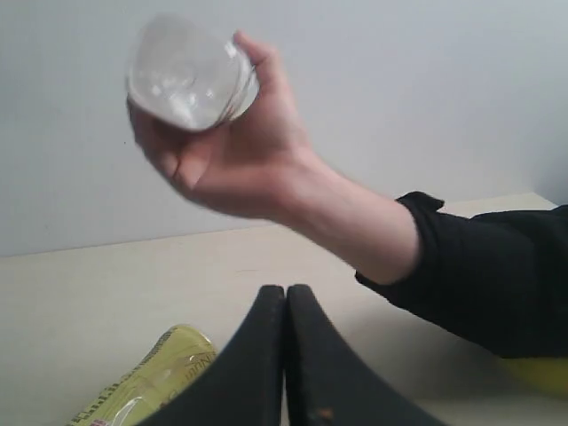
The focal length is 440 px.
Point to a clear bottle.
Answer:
(191, 71)

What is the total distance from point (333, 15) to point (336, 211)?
434 millimetres

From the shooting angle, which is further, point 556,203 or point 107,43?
point 556,203

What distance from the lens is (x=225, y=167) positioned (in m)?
0.248

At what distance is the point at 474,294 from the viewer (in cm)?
27.4

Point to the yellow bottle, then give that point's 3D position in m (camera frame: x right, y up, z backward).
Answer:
(161, 378), at (-0.095, -0.142, -0.344)

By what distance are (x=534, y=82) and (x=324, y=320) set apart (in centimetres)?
69.5

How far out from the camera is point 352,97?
0.642m

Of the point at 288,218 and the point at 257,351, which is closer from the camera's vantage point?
the point at 257,351

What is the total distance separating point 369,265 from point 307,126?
0.424 m

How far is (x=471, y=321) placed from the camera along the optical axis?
28.3cm

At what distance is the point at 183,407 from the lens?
2.52 inches

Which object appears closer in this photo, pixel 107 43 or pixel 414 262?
pixel 414 262

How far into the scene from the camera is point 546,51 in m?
0.635

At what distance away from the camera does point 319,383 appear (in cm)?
7.2

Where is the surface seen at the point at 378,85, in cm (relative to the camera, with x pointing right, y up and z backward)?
(13.9, 16.1, -63.8)

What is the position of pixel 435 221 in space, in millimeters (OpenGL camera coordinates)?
(95, -16, -274)

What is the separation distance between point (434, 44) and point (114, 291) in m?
0.554

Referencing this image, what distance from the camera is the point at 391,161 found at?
0.693 metres
